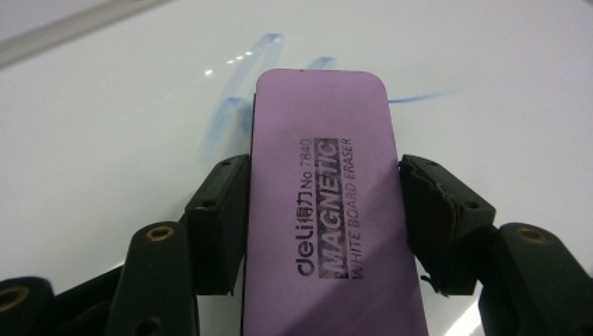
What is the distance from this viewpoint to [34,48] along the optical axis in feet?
0.507

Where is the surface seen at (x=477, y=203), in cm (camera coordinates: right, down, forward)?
(4.1, 0.8, 6.8)

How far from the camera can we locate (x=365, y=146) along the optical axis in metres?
0.095

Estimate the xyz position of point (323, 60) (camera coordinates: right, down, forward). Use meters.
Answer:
(0.014, -0.057, 0.162)

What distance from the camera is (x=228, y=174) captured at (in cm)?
8.3

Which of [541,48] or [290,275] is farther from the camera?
[541,48]

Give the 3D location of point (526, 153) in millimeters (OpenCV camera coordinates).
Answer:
(110, -7, 144)

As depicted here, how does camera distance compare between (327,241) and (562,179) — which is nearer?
(327,241)

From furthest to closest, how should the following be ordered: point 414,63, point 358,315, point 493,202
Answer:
point 414,63 > point 493,202 > point 358,315

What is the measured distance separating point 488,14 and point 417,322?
195 mm

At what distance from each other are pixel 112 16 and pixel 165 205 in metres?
0.118

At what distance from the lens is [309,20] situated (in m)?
0.174

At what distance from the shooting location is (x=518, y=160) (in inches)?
5.60

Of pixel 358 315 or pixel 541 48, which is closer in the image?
pixel 358 315

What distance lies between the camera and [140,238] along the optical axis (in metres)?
0.064

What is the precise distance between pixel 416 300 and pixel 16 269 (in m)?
0.138

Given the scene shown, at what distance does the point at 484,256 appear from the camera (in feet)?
0.221

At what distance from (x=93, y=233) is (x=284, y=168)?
0.278 feet

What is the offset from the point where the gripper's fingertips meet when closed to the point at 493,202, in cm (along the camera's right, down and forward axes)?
(7.6, 0.7, 1.9)

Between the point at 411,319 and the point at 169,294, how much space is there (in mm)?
57

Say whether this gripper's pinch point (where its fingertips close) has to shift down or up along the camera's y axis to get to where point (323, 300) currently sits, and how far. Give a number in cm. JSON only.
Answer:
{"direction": "down", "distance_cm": 2.5}

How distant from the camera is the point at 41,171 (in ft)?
0.419

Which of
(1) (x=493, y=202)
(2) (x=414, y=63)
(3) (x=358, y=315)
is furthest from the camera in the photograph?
(2) (x=414, y=63)

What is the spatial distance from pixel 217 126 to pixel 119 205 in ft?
0.172

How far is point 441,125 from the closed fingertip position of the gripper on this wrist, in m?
0.076

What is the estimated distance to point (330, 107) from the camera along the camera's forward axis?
100mm

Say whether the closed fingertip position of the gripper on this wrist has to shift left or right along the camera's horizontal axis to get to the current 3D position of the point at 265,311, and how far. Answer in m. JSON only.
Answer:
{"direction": "left", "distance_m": 0.017}
